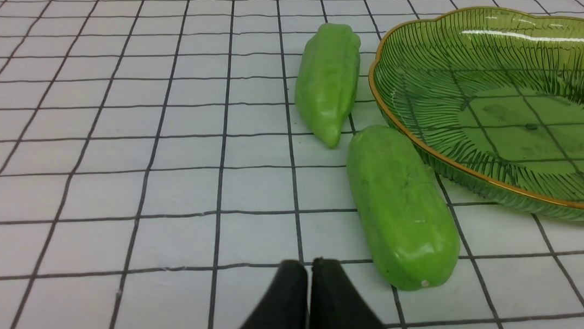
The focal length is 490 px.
pixel (411, 302) range from camera: 25 centimetres
camera-to-pixel (30, 154) distance: 33 centimetres
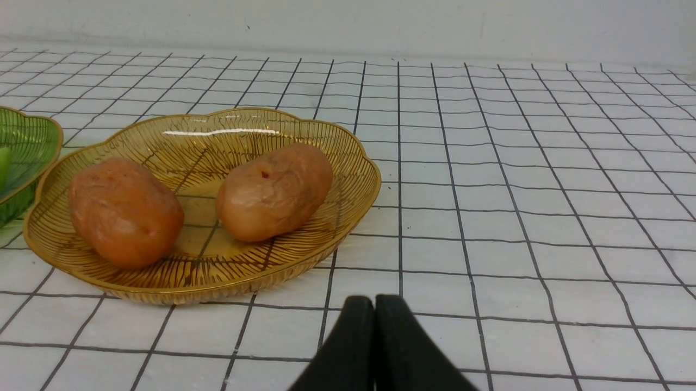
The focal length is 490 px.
pixel (112, 229) range from camera: 31 centimetres
camera-to-pixel (87, 234) distance: 31 centimetres
